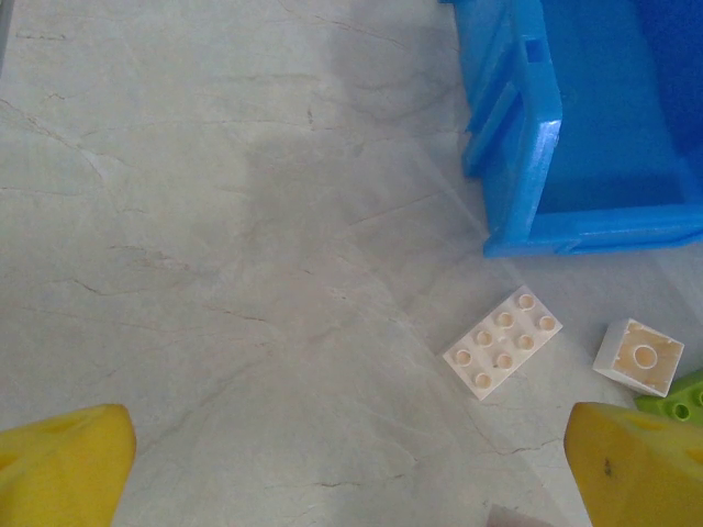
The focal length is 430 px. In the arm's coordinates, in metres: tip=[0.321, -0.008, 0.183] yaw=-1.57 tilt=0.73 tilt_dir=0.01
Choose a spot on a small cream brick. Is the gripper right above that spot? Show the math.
Small cream brick: pixel (637, 356)
Going straight down, the gripper lands at: (349, 401)
Error right in the picture ≈ 0.158 m
Error up in the picture ≈ 0.023 m
Picture right, in the arm's axes = (cos(yaw), sin(yaw)) = (cos(-1.57), sin(-1.57)) = (0.001, -1.000)
Picture up, in the arm's axes = (-sin(yaw), cos(yaw)) = (1.000, 0.001)
Move = error right × picture right + error up × picture up = 0.158 × (0.001, -1.000) + 0.023 × (1.000, 0.001) = (0.023, -0.158) m
Target = tip + move = (0.321, -0.008) + (0.023, -0.158) = (0.344, -0.166) m
Length of the move = √(0.023² + (-0.158)²) = 0.160 m
Lined up (within 0.02 m)? 0.160 ≥ 0.02, so no
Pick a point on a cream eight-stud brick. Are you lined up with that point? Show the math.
Cream eight-stud brick: pixel (502, 342)
Going straight down, the gripper lands at: (349, 401)
Error right in the picture ≈ 0.086 m
Error up in the picture ≈ 0.032 m
Picture right, in the arm's axes = (cos(yaw), sin(yaw)) = (cos(-1.57), sin(-1.57)) = (0.001, -1.000)
Picture up, in the arm's axes = (-sin(yaw), cos(yaw)) = (1.000, 0.001)
Move = error right × picture right + error up × picture up = 0.086 × (0.001, -1.000) + 0.032 × (1.000, 0.001) = (0.032, -0.086) m
Target = tip + move = (0.321, -0.008) + (0.032, -0.086) = (0.353, -0.094) m
Length of the move = √(0.032² + (-0.086)²) = 0.092 m
Lined up (within 0.02 m)? 0.092 ≥ 0.02, so no
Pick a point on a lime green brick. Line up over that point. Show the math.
Lime green brick: pixel (676, 399)
Going straight down, the gripper lands at: (349, 401)
Error right in the picture ≈ 0.177 m
Error up in the picture ≈ 0.000 m
Picture right, in the arm's axes = (cos(yaw), sin(yaw)) = (cos(-1.57), sin(-1.57)) = (0.001, -1.000)
Picture up, in the arm's axes = (-sin(yaw), cos(yaw)) = (1.000, 0.001)
Move = error right × picture right + error up × picture up = 0.177 × (0.001, -1.000) + 0.000 × (1.000, 0.001) = (0.000, -0.177) m
Target = tip + move = (0.321, -0.008) + (0.000, -0.177) = (0.321, -0.185) m
Length of the move = √(0.000² + (-0.177)²) = 0.177 m
Lined up before moving (within 0.02 m)? 0.177 ≥ 0.02, so no
